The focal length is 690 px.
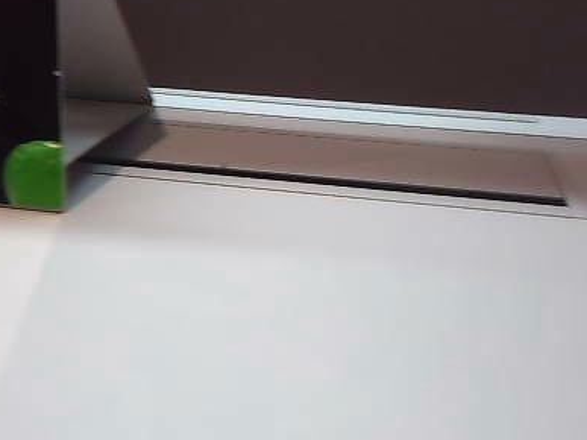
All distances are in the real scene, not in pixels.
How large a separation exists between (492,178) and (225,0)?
0.267 m

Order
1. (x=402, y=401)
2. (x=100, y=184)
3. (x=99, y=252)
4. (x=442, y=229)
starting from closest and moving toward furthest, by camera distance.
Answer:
(x=402, y=401) < (x=99, y=252) < (x=442, y=229) < (x=100, y=184)

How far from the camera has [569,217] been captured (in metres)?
0.496

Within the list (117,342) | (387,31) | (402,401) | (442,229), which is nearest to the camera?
(402,401)

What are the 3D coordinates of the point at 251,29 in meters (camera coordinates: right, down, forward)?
(-0.037, -0.165, 0.605)

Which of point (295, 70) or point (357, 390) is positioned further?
point (295, 70)

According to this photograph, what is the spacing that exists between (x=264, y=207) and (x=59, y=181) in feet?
0.460

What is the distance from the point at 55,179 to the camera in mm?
457

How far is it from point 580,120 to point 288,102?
0.837 feet

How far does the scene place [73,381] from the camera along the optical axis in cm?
32.0

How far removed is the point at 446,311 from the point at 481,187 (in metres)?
0.171

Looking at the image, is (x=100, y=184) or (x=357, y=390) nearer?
(x=357, y=390)

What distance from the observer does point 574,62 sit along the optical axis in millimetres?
596

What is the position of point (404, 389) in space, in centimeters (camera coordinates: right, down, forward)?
(5.3, 8.1, 33.0)

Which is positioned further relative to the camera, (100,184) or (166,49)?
(166,49)

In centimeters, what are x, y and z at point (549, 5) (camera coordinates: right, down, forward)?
(20.5, -17.2, 57.4)

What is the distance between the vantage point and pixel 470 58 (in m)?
0.601

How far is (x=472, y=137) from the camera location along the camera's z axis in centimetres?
62.2

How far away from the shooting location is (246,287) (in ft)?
1.300

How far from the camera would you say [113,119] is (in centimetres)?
58.6

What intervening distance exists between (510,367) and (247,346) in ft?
0.431

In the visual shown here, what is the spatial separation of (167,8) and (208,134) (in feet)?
0.375

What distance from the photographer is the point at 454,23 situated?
58.8 centimetres
